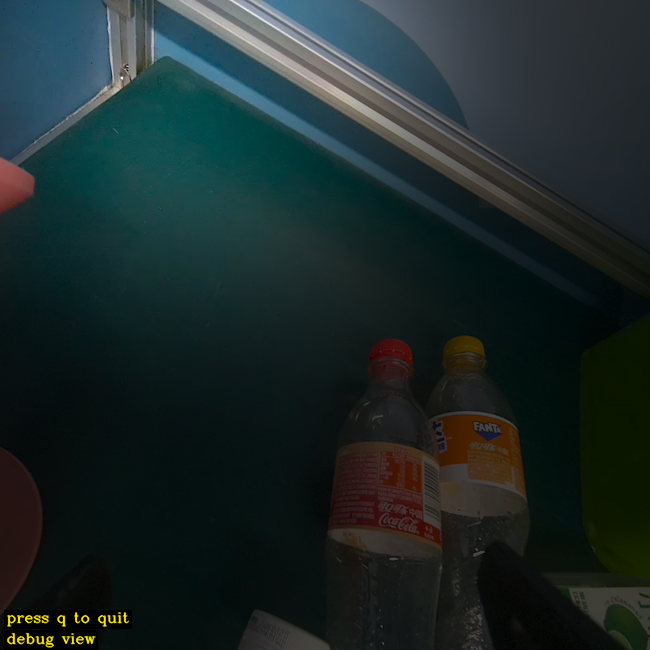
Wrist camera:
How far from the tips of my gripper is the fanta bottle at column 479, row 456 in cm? 17.3
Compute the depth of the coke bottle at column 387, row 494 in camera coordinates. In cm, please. 18.9
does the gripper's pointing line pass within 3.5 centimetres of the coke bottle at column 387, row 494 no
